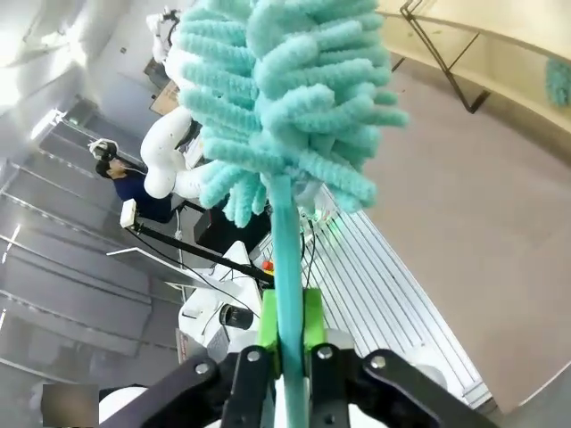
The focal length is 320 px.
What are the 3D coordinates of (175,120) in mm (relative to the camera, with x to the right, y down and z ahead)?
(-373, -337, 1009)

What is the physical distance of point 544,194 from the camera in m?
0.52

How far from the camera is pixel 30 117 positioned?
10.452ft

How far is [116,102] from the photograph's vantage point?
18.475ft

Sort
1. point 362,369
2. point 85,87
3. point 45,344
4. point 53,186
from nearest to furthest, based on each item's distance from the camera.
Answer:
point 362,369 → point 45,344 → point 53,186 → point 85,87

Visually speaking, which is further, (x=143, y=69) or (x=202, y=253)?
(x=143, y=69)

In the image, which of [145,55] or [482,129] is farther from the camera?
[145,55]

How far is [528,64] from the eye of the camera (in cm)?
47.0

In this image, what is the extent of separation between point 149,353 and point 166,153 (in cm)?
311.0

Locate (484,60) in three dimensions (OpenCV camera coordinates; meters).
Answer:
(0.444, -0.361, 0.565)

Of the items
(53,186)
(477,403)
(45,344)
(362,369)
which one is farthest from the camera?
(53,186)

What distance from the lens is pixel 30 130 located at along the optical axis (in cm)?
352.2

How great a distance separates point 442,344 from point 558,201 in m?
0.44

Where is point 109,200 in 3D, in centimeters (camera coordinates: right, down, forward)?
(-260.7, -30.6, 427.2)

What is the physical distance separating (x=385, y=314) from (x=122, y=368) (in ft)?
10.68

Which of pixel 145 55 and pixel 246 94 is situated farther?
pixel 145 55

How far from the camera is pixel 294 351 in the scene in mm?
112

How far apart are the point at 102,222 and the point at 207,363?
4.58 metres

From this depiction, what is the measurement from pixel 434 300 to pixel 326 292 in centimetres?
47.8

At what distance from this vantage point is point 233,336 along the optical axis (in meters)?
1.18

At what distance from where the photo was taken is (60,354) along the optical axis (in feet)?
8.41

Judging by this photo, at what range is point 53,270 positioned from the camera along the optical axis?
2971 millimetres

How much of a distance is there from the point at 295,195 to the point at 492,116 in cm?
81.9
